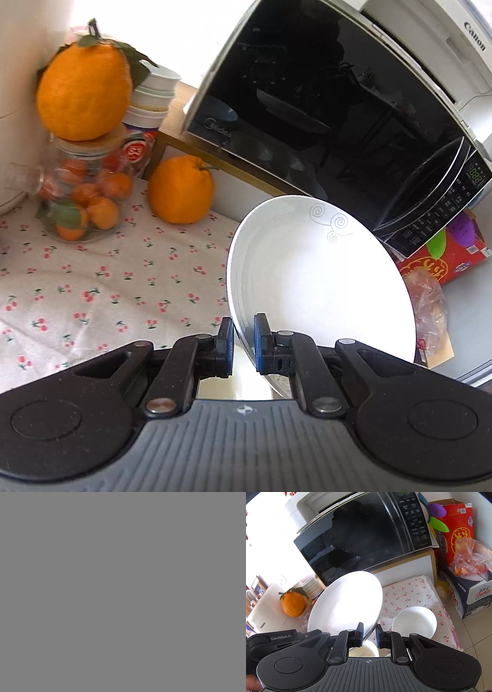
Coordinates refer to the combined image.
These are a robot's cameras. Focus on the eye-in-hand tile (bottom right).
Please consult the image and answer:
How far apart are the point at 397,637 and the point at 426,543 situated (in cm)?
36.7

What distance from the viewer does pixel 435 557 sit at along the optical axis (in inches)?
24.87

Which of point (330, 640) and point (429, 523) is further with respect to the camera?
point (429, 523)

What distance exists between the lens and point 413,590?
0.40 meters

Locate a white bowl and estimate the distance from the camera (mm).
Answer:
[414,621], 313 mm

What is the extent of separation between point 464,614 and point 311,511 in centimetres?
85.0

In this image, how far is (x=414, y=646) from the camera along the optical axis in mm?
72

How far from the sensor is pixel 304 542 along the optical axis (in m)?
0.33

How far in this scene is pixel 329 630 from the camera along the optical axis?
7.18 inches

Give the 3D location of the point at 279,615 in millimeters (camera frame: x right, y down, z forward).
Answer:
(-366, 70, 361)

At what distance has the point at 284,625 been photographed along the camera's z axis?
372 mm

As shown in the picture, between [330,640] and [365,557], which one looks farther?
[365,557]

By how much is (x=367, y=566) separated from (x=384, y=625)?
209 millimetres

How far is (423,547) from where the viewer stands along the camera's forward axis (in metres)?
0.33

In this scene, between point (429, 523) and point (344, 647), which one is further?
point (429, 523)

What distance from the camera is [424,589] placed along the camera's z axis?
14.62 inches

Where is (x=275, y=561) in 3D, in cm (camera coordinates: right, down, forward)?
(-45.8, -17.7, 39.9)

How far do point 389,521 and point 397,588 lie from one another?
254mm
